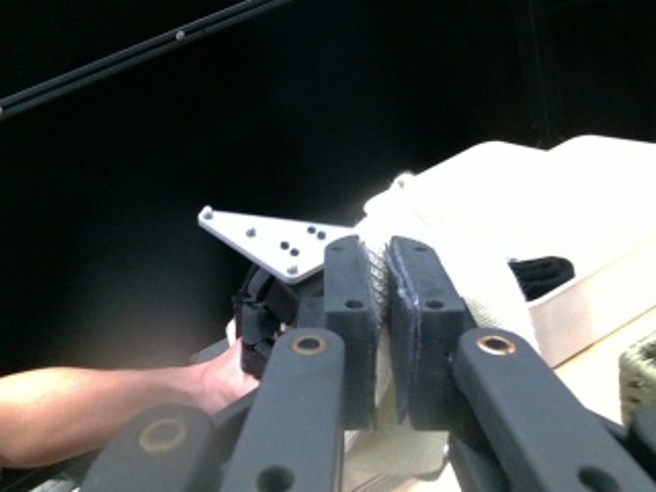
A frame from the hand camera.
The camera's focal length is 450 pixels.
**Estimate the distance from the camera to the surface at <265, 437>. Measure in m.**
0.05

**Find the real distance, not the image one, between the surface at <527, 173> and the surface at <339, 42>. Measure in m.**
0.92

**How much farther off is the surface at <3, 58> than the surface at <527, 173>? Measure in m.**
0.49

